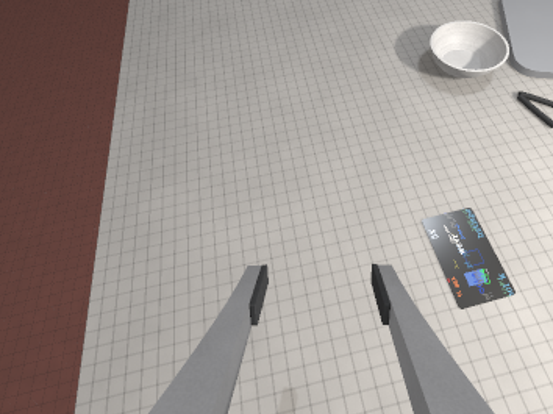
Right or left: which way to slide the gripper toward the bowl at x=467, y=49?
right

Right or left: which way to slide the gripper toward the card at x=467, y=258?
right

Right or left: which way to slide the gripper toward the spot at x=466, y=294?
right

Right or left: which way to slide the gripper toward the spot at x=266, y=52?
left

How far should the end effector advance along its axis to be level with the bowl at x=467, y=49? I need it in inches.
12.6

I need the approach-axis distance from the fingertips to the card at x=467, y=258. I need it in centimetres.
12.8

